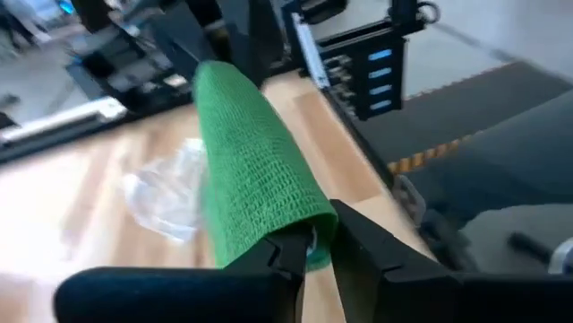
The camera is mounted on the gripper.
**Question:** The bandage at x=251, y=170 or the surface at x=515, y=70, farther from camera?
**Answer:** Of the bandage at x=251, y=170 and the surface at x=515, y=70, the camera is farther from the surface at x=515, y=70.

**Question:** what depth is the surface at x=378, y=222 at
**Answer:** The surface at x=378, y=222 appears at a camera distance of 0.32 meters.

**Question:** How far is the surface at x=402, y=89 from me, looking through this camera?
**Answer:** The estimated depth of the surface at x=402, y=89 from the camera is 0.70 meters.

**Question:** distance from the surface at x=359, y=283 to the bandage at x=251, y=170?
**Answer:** The real-world distance between the surface at x=359, y=283 and the bandage at x=251, y=170 is approximately 0.05 meters.

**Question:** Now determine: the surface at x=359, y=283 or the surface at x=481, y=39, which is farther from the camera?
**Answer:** Given the surface at x=359, y=283 and the surface at x=481, y=39, the farther one from the lens is the surface at x=481, y=39.

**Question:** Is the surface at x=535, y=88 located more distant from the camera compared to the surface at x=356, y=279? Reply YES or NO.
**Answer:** YES

